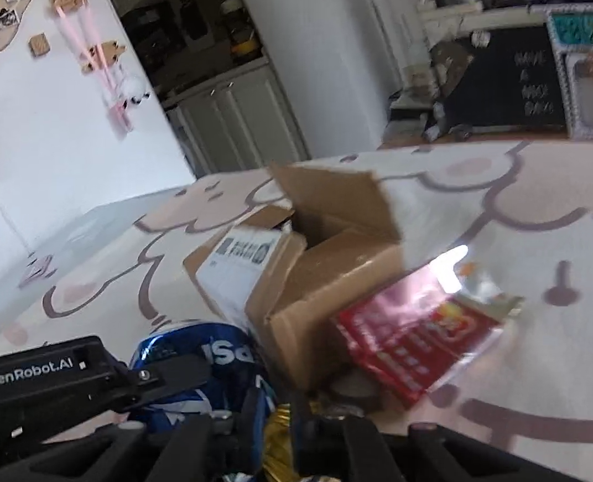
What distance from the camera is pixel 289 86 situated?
217.7cm

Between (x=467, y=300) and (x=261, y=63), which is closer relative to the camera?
(x=467, y=300)

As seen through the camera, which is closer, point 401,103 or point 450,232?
point 450,232

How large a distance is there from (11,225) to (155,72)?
2.75 m

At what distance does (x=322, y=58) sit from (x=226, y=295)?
6.572ft

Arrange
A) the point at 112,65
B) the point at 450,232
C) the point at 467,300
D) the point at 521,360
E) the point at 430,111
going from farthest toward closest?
the point at 430,111
the point at 112,65
the point at 450,232
the point at 467,300
the point at 521,360

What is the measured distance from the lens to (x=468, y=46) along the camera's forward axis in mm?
1620

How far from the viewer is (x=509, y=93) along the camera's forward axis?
1620 mm

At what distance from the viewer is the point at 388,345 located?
18.1cm

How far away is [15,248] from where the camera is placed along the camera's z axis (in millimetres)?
874

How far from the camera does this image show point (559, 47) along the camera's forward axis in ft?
4.26

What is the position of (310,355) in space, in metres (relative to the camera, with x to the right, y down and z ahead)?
(0.007, 0.056, 0.199)

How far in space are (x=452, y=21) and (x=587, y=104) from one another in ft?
2.28

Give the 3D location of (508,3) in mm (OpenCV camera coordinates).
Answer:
(925, -1074, 1420)

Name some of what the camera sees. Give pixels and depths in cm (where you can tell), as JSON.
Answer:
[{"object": "box", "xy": [302, 276], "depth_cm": 20.4}, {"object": "red snack wrapper", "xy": [413, 343], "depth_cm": 18.0}, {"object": "can", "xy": [179, 348]}]

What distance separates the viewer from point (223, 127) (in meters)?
2.61

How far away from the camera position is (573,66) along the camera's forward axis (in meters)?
1.30

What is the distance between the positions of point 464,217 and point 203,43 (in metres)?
3.06
